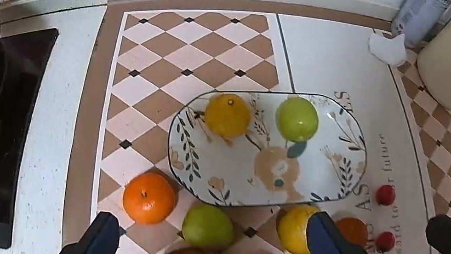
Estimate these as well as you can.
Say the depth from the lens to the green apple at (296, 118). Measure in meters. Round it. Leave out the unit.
0.35
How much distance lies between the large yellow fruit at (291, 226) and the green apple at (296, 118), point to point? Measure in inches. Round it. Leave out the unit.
5
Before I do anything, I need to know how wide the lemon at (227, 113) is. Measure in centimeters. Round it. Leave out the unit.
6
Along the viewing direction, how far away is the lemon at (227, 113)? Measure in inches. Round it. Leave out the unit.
13
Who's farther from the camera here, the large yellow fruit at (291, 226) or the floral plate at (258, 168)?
floral plate
